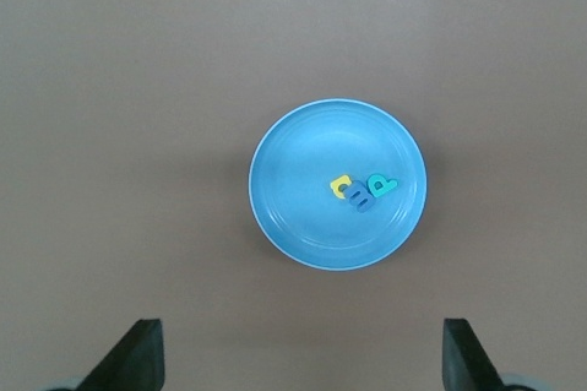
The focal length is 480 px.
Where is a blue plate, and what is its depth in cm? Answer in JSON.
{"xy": [329, 139], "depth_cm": 53.8}
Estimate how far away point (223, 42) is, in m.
0.522
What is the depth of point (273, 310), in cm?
58.2
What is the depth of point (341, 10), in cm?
51.6
